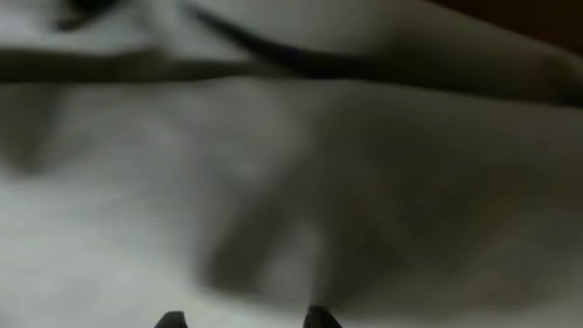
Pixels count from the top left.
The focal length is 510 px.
depth at pixel column 484, row 19:
110 mm
pixel column 175, row 260 camera distance:
145 mm
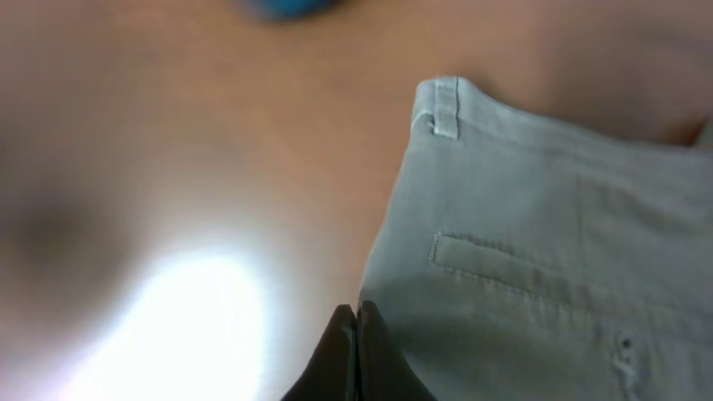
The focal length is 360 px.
depth at pixel column 579, row 54:
239 mm
pixel column 292, row 127 camera distance:
235 mm
